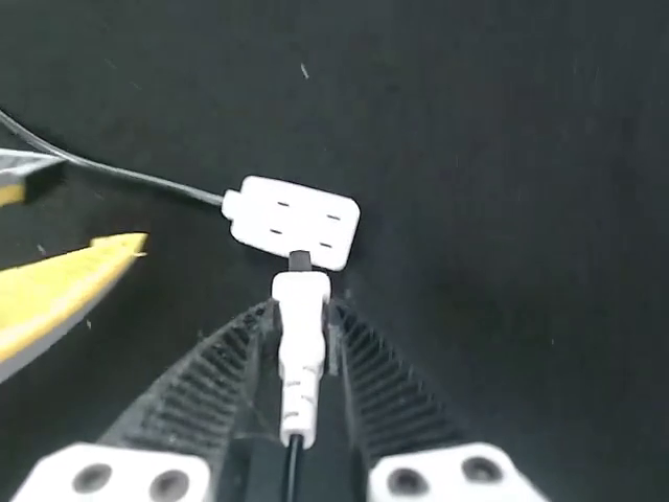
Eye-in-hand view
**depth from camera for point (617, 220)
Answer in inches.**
8.5 inches or so.

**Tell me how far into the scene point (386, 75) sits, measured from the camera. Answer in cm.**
Point (386, 75) sits about 21.4 centimeters away.

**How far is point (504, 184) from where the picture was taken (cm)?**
It's about 21.5 centimeters away.

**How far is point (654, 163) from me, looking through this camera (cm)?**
Maybe 21.7 centimeters.

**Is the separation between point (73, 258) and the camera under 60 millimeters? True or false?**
False

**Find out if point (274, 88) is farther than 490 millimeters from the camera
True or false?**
False

